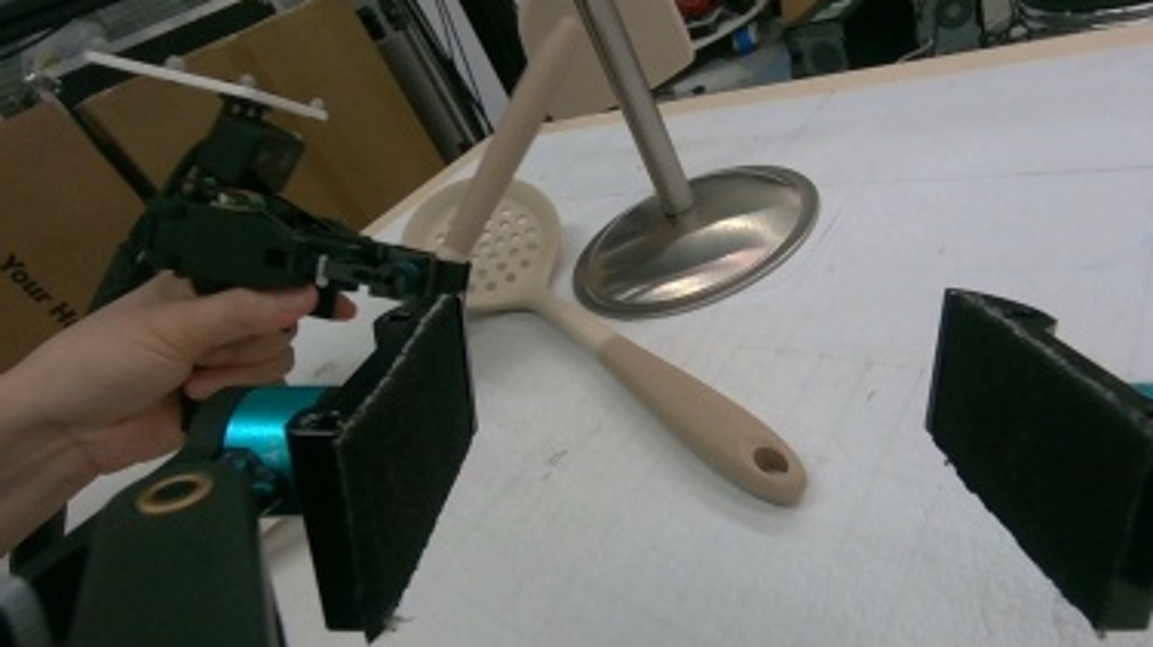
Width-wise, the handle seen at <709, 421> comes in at 2.1 centimetres.
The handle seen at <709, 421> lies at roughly 23.4 centimetres from the camera.
